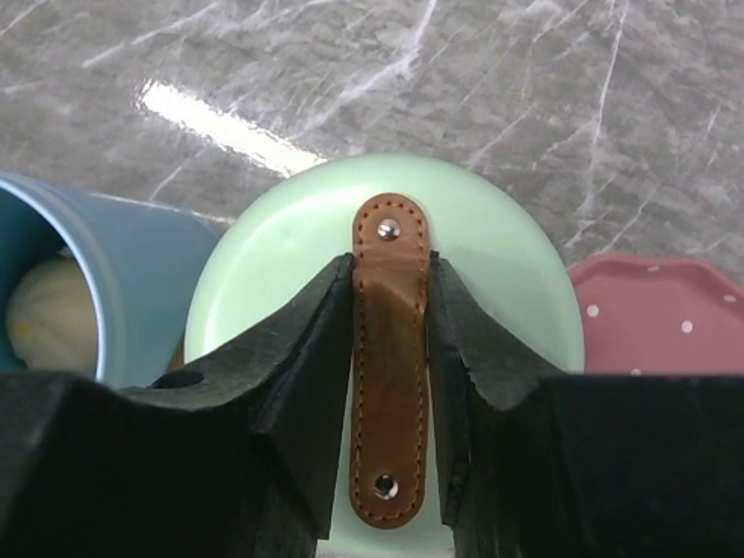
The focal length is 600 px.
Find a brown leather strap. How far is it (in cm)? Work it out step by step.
Position in the image: (390, 239)
Edge pixels: (388, 528), (392, 194)
Apparent size = √((392 - 388)² + (528 - 194)²) = 334 px
True size ≈ 8.2 cm
Distance from the camera = focal length · true size / apparent size = 600 · 8.2 / 334 = 14.7 cm
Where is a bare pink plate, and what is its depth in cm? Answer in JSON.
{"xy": [669, 315], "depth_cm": 31.7}
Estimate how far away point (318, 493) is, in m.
0.101
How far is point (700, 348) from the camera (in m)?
0.316
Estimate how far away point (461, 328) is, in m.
0.096
